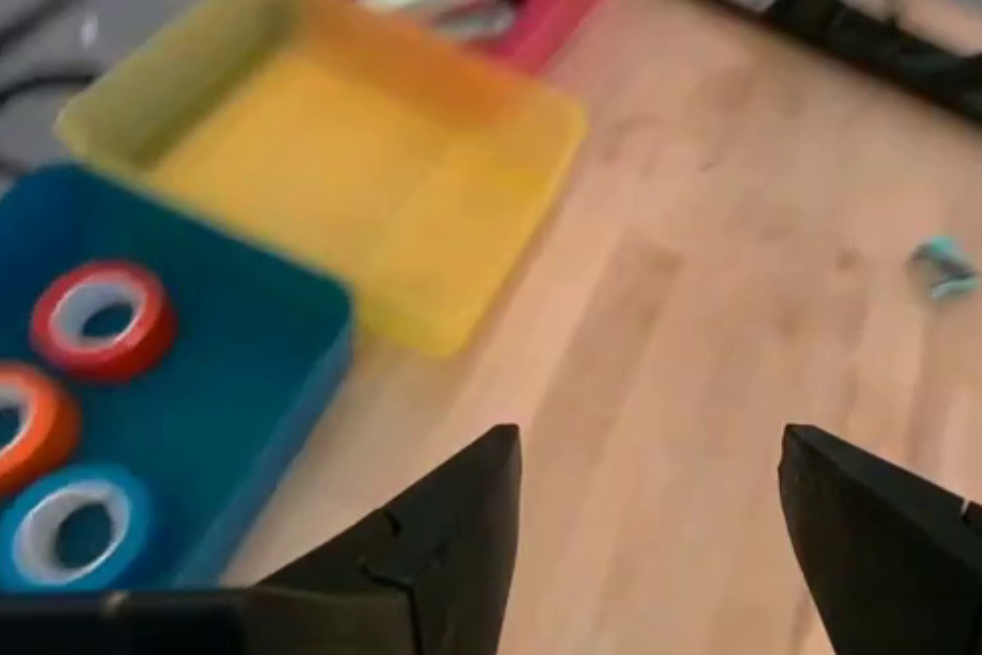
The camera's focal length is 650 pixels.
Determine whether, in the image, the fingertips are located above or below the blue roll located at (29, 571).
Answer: above
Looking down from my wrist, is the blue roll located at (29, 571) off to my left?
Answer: yes
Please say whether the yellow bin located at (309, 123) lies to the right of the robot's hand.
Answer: no
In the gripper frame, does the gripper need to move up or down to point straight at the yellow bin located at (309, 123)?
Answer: up
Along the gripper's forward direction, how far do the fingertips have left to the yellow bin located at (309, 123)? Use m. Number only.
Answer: 0.386
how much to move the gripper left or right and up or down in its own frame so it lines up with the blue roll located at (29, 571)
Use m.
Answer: left by 0.262 and down by 0.146
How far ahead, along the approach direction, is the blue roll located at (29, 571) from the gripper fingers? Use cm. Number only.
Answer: 13.9
